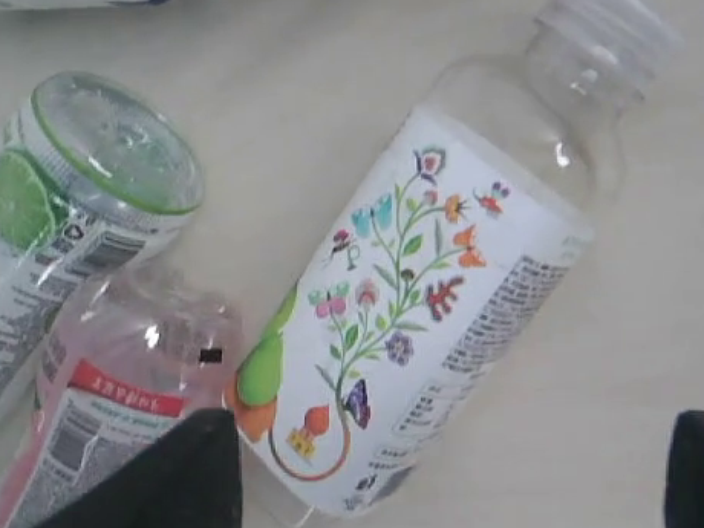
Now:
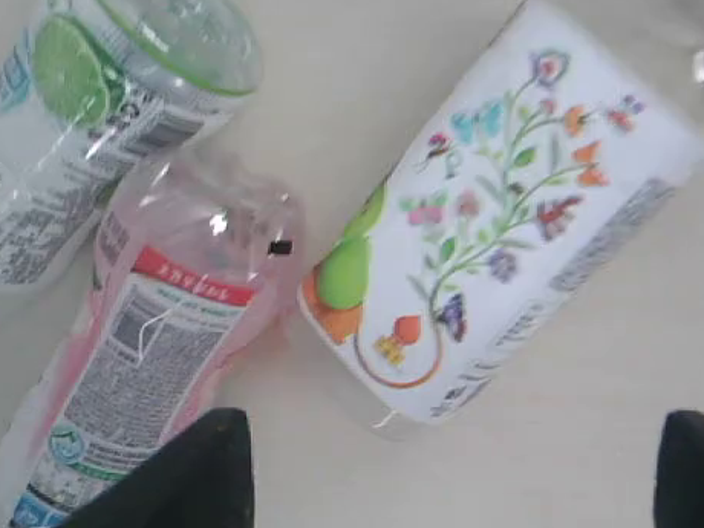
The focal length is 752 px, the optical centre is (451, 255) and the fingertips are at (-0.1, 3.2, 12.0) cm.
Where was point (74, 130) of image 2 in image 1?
[27, 258]
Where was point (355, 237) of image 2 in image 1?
[271, 335]
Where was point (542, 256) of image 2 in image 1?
[434, 336]
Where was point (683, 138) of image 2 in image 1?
[549, 218]
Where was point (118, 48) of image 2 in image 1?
[62, 175]
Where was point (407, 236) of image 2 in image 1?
[315, 328]
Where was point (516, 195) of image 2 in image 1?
[408, 280]
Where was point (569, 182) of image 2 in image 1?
[452, 264]
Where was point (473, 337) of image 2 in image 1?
[377, 422]
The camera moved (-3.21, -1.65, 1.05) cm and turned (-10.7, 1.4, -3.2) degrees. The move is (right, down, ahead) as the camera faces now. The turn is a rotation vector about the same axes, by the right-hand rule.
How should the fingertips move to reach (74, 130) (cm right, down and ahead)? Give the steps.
Same point in image 1: (27, 258)
Lens distortion: small
Without the rotation = (27, 258) rotated by (10.7, -1.4, 3.2) degrees = (-2, 90)
Disparity in x = -2 - 74 = -76 px
Pixels from centre = -2 - 451 = -453 px
Depth = (focal length * move right - pixels from centre * move ahead) / disparity = (752 * (-3.21) - (-453) * 1.05) / (-76) = (-2413.92 - (-475.65)) / (-76) = -1938.27 / (-76) = 25.5 cm
Right of the camera ~ -12.6 cm
Down from the camera ~ -4.1 cm
Offset = (right, down, depth) - fingertips = (-12.6, -4.1, 25.5) - (-0.1, 3.2, 12.0) = (-12.5, -7.3, 13.5) cm
Is that point where the fingertips would close? no
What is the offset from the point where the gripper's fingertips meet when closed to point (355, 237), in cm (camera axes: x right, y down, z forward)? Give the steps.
Same point in image 1: (271, 335)
Lens distortion: small
Without the rotation = (271, 335) rotated by (10.7, -1.4, 3.2) degrees = (251, 183)
Disparity in x = 251 - 355 = -104 px
Pixels from centre = 251 - 451 = -200 px
Depth = (focal length * move right - pixels from centre * move ahead) / disparity = (752 * (-3.21) - (-200) * 1.05) / (-104) = (-2413.92 - (-210)) / (-104) = -2203.92 / (-104) = 21.2 cm
Right of the camera = (x - centre x) * depth / focal length = (355 - 451) * 21.2 / 752 = -2.7 cm
Down from the camera = (y - centre y) * depth / focal length = (237 - 255) * 21.2 / 752 = -0.5 cm
Offset = (right, down, depth) - fingertips = (-2.7, -0.5, 21.2) - (-0.1, 3.2, 12.0) = (-2.6, -3.7, 9.2) cm
Is that point where the fingertips would close? no
